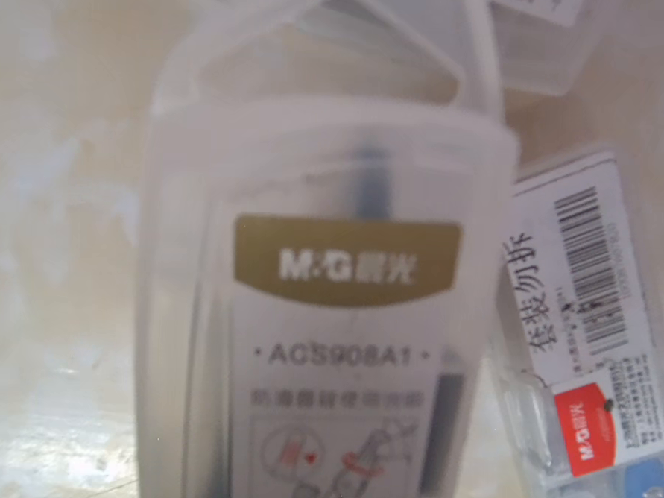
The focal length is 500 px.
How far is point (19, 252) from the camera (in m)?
0.146
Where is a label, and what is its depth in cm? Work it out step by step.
Location: (571, 268)
Edge pixels: (552, 171), (612, 465)
Size in the image = √((612 - 552)² + (465 - 171)²) = 300 px
Physical size ≈ 7.6 cm
Distance from the camera = focal length × physical size / size in the image = 500 × 7.6 / 300 = 12.7 cm
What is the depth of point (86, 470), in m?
0.160
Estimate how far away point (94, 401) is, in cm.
15.5
